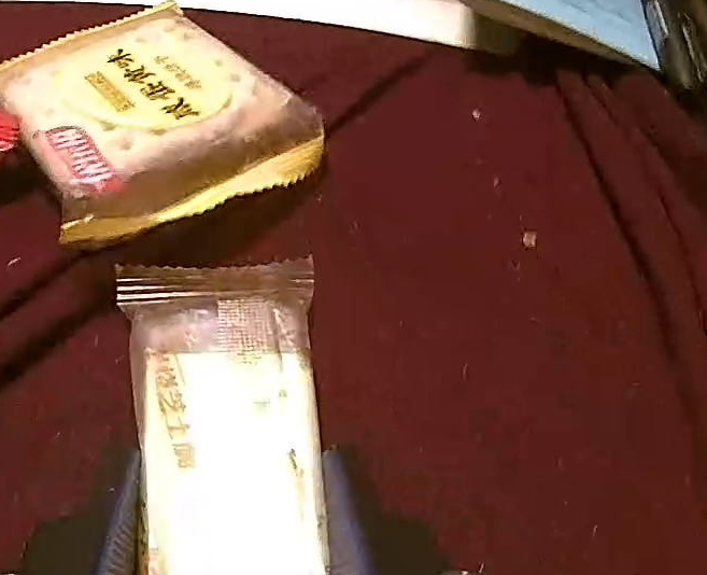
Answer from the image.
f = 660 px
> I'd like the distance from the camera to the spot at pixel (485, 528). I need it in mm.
129 mm
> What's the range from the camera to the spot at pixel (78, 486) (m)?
0.125 m
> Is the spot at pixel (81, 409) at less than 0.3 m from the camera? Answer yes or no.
yes
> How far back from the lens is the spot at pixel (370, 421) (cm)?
14.2 cm
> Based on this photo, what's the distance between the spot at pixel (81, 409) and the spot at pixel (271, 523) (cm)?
5.3 cm
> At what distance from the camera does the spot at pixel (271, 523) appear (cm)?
11.1 cm
